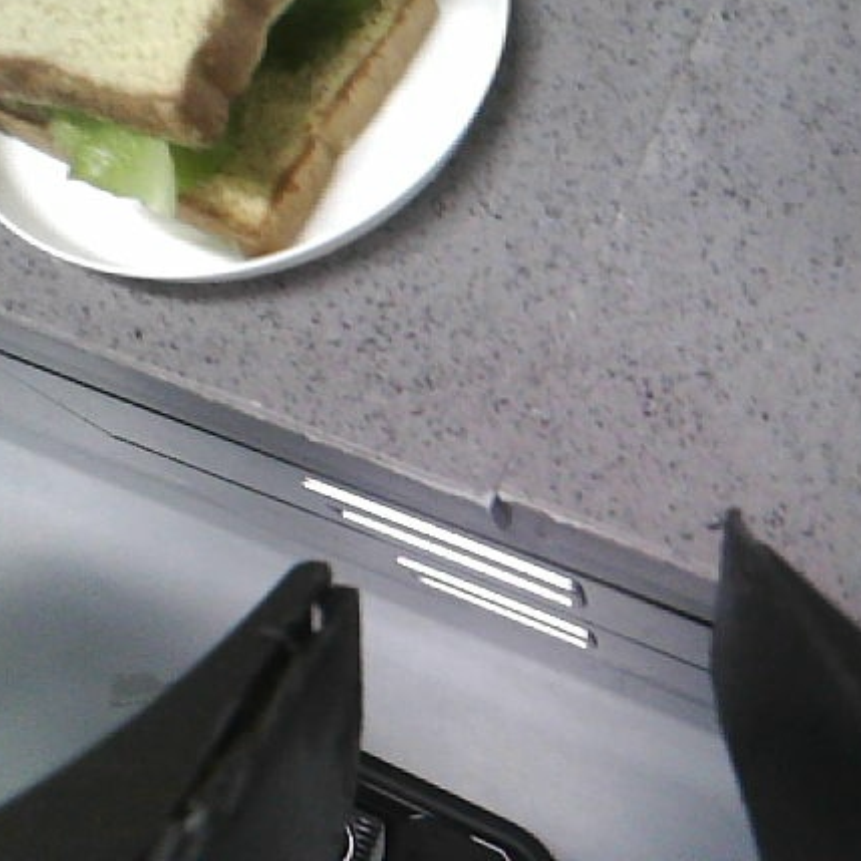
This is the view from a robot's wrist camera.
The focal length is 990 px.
how much sideways and how much vertical for the gripper to target the thick bread slice @ column 123, row 9
Tell me briefly. -> 10.7 centimetres left and 6.4 centimetres up, roughly.
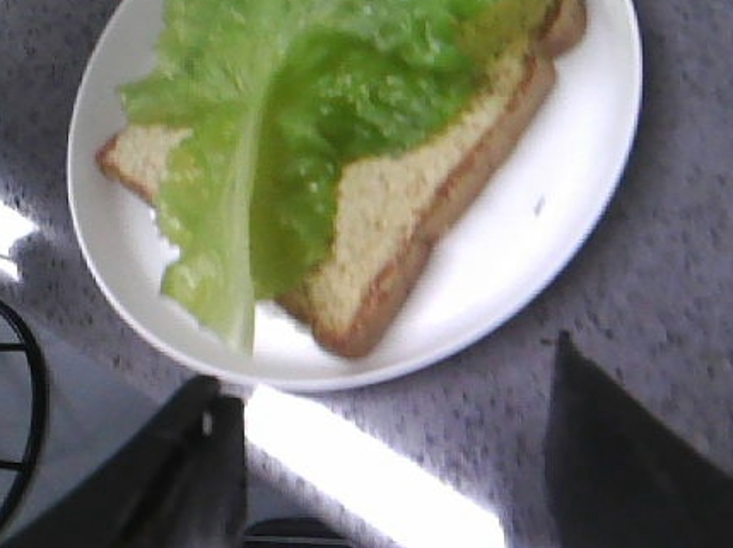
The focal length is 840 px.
how much sideways and how much vertical for the gripper to target the lettuce @ column 316, row 53
Tell me briefly. -> 2.0 centimetres left and 2.6 centimetres up, roughly.
